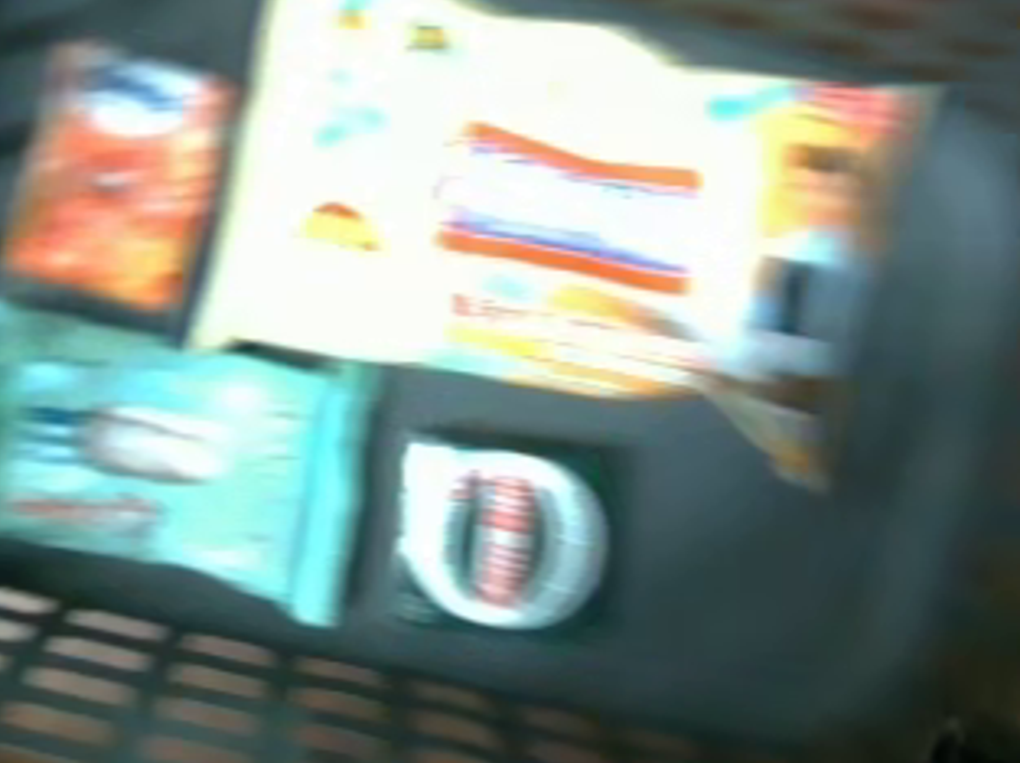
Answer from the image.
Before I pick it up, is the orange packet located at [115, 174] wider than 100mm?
no
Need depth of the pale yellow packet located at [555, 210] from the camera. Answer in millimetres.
About 332mm from the camera.
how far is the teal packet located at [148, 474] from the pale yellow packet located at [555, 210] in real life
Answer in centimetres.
Roughly 15.2cm in a straight line.
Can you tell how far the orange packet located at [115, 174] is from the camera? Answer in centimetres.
32.6cm, roughly.
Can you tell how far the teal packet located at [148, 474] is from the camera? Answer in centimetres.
About 33.0cm.
